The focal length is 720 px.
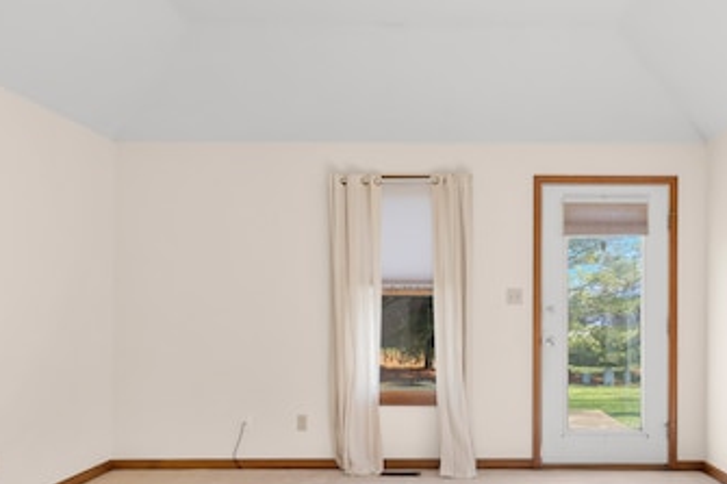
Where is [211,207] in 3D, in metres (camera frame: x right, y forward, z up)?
(-1.13, 5.69, 0.24)

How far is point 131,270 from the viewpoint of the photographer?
5.70 m

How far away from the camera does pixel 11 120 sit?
4549mm

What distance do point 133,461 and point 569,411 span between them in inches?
132

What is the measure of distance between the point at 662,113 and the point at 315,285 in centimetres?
288

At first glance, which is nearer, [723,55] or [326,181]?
[723,55]

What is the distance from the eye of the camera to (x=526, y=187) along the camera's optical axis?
544cm

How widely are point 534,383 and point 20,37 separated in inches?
155

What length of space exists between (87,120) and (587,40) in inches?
137

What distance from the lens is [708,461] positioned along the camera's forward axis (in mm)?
4991

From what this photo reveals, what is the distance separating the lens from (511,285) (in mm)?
5381

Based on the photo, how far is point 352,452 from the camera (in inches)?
206

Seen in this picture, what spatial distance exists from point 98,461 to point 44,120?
2408 millimetres

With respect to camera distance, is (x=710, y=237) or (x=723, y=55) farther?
(x=710, y=237)

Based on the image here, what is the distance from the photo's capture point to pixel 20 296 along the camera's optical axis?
4.57 meters

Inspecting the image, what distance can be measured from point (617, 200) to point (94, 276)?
12.8ft

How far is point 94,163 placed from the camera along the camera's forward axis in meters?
5.49

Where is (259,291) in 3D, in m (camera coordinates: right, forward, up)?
(-0.78, 5.58, -0.40)

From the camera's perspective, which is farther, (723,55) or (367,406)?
(367,406)

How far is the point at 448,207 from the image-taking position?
213 inches

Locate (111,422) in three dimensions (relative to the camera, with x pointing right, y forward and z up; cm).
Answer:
(-190, 557, -138)
